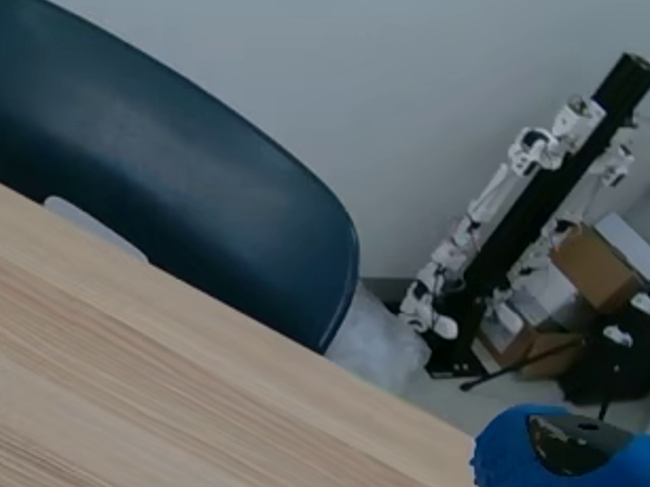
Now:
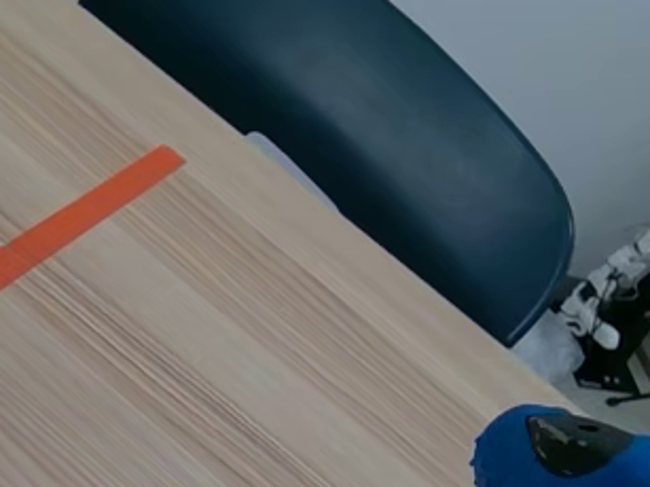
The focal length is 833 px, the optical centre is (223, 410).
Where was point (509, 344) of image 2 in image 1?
[321, 349]
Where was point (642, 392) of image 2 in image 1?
[490, 373]
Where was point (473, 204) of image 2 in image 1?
[262, 228]
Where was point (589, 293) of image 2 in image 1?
[422, 290]
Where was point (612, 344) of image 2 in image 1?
[453, 333]
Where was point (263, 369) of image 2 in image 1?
[83, 418]
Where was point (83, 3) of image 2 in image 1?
out of view
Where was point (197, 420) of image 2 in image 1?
[23, 479]
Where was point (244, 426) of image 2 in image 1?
[71, 476]
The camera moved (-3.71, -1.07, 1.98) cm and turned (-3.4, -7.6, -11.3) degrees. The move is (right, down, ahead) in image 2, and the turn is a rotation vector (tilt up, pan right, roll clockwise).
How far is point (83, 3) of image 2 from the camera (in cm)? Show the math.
In image 1: out of view, so can't triangulate
Estimated depth ≈ 65.7 cm
